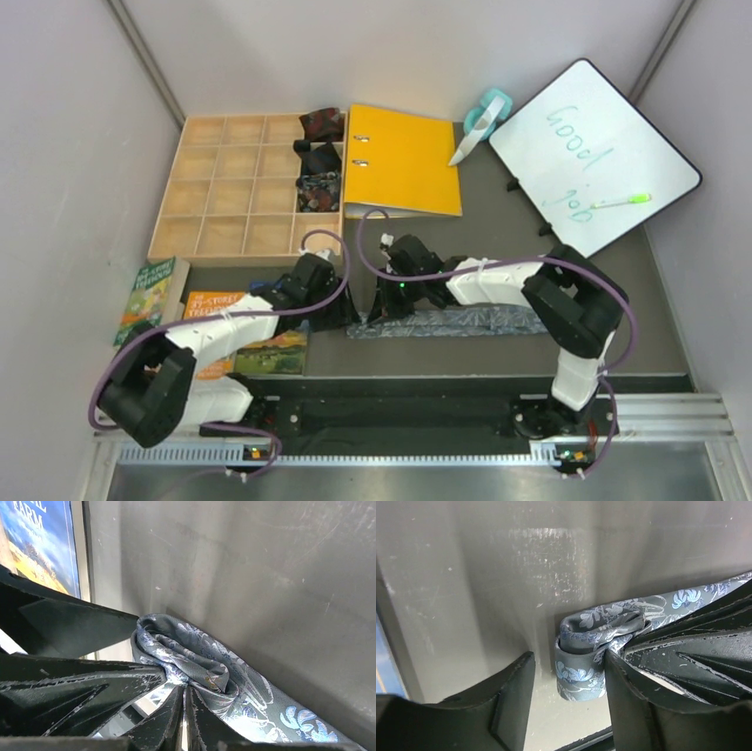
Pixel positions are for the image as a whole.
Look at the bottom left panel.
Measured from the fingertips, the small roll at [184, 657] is 2 cm away.
